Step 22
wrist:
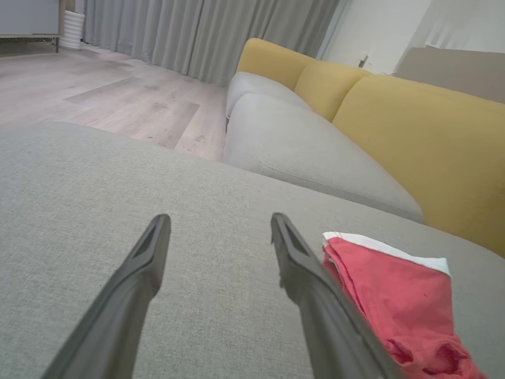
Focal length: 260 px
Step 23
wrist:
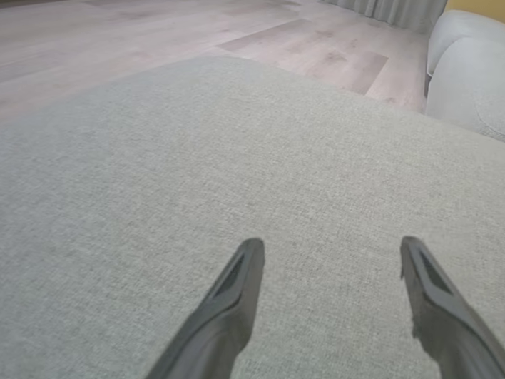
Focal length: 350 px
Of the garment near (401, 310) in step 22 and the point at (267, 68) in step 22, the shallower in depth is the garment near (401, 310) in step 22.
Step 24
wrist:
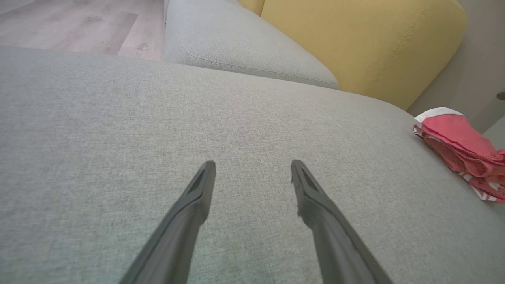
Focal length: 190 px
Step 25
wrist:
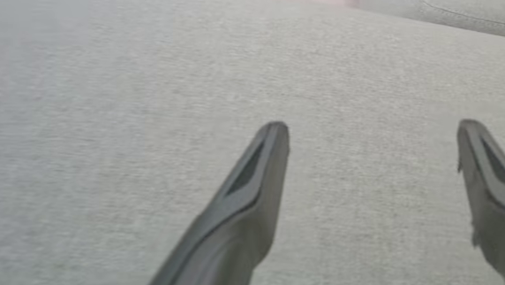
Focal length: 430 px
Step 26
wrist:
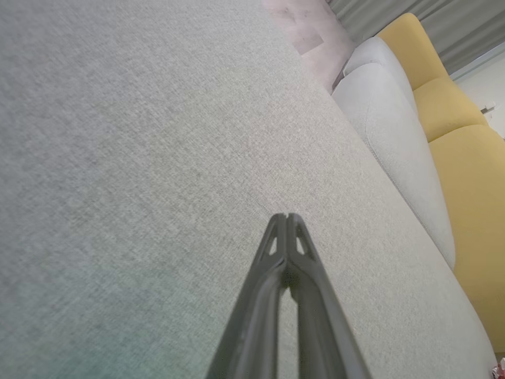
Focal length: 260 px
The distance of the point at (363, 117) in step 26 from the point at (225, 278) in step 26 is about 68 cm.
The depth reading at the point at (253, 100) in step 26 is 22 cm.
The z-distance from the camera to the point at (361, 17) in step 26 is 302 cm.
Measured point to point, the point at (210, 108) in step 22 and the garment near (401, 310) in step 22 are 236 cm apart.
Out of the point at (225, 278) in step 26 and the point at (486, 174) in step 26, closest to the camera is the point at (225, 278) in step 26.
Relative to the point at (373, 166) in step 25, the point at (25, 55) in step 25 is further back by 8 cm.
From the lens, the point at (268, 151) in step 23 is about 30 cm away.
